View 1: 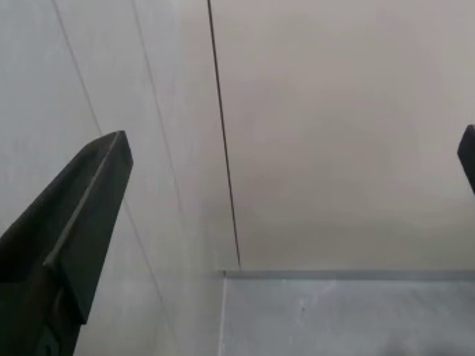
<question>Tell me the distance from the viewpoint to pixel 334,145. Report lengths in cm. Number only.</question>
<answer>50.9</answer>
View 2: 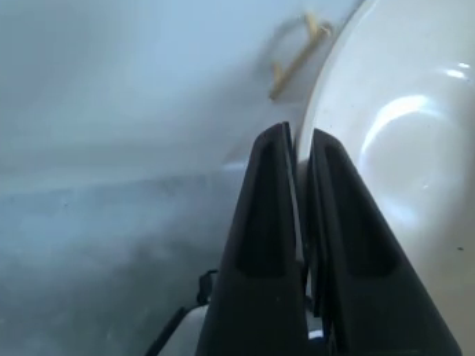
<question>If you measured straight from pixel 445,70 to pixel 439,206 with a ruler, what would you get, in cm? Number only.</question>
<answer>5.0</answer>
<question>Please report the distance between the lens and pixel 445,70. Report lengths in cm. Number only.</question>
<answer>15.6</answer>
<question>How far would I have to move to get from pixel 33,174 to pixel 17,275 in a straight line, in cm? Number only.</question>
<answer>25.0</answer>
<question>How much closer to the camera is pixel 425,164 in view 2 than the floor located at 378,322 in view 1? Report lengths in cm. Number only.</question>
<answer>58.1</answer>
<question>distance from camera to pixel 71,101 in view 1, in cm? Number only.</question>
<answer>21.0</answer>
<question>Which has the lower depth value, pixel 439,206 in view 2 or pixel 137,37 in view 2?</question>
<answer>pixel 439,206 in view 2</answer>
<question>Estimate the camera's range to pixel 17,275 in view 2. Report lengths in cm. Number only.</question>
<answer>86.7</answer>
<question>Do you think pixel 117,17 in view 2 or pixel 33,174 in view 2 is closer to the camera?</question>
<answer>pixel 117,17 in view 2</answer>
